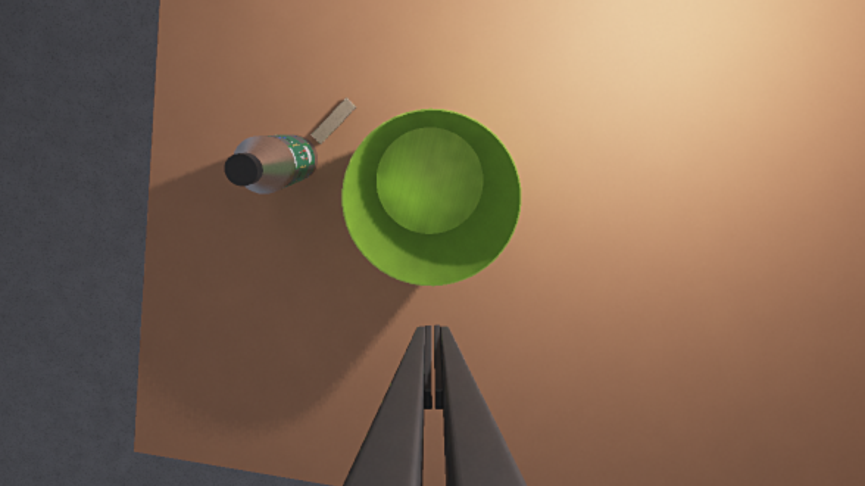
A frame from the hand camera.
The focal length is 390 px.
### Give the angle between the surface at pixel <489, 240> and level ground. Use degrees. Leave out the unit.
86

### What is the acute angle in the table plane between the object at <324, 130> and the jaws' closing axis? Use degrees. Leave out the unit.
43

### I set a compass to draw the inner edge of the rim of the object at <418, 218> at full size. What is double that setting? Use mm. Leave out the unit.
169

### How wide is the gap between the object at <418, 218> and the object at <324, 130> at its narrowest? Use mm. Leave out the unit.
58

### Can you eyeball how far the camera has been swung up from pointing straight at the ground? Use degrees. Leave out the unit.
17

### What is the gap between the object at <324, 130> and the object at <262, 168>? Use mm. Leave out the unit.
9

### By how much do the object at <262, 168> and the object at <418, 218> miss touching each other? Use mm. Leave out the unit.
63

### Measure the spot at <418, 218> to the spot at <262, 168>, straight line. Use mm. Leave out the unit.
215

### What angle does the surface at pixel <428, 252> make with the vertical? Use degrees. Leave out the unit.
7

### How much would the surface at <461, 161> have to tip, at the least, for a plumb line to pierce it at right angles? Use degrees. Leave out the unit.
0

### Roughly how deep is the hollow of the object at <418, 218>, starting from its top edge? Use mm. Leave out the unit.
140

